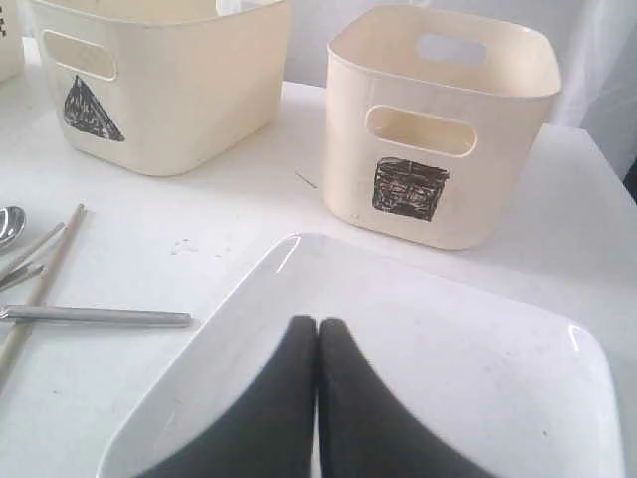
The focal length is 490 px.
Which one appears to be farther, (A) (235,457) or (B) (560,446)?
(B) (560,446)

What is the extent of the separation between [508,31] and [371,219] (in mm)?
266

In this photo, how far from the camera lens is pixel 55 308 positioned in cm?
32.2

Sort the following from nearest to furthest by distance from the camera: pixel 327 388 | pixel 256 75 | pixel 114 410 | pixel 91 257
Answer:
pixel 327 388, pixel 114 410, pixel 91 257, pixel 256 75

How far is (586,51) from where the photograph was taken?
29.69 inches

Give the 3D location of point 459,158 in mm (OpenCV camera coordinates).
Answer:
(104, -44, 360)

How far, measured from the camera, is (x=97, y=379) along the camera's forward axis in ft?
0.950

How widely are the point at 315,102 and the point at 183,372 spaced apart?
0.483 meters

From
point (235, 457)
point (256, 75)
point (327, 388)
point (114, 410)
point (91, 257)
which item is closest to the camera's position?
point (235, 457)

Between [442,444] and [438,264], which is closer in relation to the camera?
[442,444]

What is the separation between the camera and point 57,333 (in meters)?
0.315

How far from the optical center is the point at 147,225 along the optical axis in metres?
0.418

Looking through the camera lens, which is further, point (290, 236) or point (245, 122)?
point (245, 122)

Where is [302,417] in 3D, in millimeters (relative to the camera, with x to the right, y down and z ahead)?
(-2, 30, 75)

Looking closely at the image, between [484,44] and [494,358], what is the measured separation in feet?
1.167

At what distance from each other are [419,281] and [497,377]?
0.087m

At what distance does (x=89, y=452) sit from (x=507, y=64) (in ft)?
1.660

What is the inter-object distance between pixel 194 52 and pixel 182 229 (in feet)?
0.493

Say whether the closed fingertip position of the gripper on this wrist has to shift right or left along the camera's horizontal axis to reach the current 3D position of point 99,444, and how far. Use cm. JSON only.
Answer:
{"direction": "left", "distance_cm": 11.3}

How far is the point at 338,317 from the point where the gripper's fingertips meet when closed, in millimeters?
231

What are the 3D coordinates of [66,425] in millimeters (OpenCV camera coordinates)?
(-134, 111, 265)

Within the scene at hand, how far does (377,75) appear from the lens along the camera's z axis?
0.338 metres

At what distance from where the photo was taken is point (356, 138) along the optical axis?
1.246 feet

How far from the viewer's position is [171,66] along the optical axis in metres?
0.408

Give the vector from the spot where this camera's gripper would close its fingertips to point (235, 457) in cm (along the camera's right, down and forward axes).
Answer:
(-1.0, -0.2, -5.8)

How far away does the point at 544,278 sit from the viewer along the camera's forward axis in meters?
0.411

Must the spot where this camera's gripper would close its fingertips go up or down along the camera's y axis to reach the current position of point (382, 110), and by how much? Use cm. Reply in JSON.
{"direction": "up", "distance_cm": 11.6}
